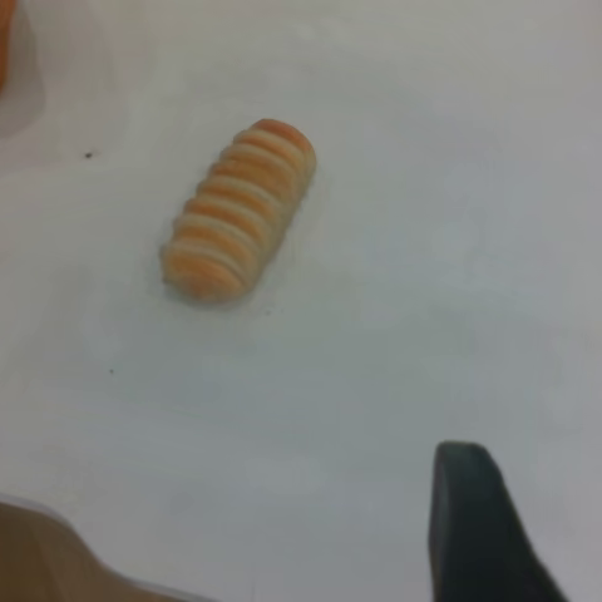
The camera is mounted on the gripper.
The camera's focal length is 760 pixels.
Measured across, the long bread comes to 64 mm.
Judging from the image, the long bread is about 140 mm long.
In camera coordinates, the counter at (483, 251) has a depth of 529 mm.
